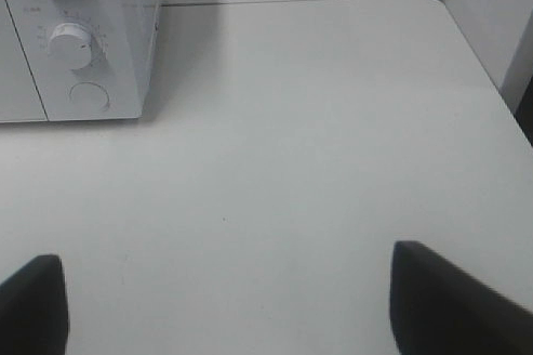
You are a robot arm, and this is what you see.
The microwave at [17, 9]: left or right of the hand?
left

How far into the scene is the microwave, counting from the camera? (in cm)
44.8 centimetres

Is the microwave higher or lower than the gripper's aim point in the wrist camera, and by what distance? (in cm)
up 1.6 centimetres

